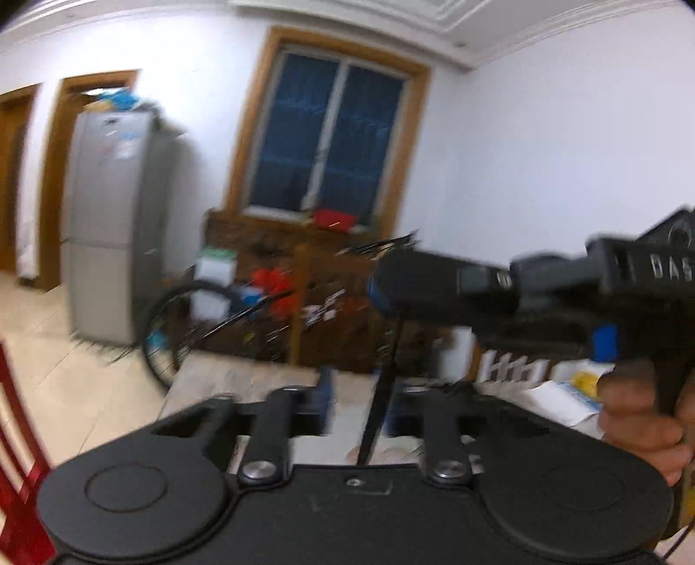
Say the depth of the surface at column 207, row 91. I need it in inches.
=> 70.7 in, roughly.
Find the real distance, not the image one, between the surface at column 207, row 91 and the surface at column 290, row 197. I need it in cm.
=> Approximately 106.8 cm.
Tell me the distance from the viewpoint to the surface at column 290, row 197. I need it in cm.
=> That's 235.6 cm.
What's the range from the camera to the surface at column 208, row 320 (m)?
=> 1.667 m or so.
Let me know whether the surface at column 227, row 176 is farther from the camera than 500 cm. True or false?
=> false
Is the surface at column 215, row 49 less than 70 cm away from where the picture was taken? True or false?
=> false
